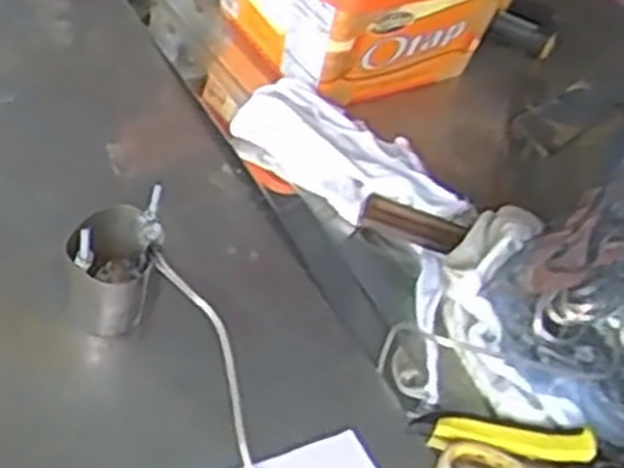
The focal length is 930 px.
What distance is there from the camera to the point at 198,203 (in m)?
0.653

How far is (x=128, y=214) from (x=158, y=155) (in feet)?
0.408

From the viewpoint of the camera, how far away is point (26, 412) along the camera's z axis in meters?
0.507

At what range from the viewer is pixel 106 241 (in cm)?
58.0

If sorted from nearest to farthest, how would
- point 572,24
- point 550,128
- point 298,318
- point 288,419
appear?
point 288,419 < point 298,318 < point 550,128 < point 572,24

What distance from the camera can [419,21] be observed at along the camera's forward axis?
28.00 inches

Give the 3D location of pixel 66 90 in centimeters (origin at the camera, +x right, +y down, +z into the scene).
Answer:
(-19.4, -11.4, 71.8)

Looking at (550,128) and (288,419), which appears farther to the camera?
(550,128)

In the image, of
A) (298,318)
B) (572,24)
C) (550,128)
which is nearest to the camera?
(298,318)

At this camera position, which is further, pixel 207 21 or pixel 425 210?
pixel 207 21

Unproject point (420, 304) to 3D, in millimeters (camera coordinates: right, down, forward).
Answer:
(68, 45, 626)

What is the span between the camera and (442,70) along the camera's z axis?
790 millimetres

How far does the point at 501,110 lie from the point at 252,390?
361 mm

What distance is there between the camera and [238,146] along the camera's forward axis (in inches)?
27.30

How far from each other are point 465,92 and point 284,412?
37.2 centimetres

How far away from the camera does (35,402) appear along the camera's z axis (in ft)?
1.687

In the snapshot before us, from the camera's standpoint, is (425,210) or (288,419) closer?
(288,419)

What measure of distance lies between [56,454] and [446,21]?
0.438 m

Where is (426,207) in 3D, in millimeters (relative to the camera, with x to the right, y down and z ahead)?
(76, -19, 667)

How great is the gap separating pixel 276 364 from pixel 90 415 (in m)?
0.119

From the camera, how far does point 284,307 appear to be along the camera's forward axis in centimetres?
61.1

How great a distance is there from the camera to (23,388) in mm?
517

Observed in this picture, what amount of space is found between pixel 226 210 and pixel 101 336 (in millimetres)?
146
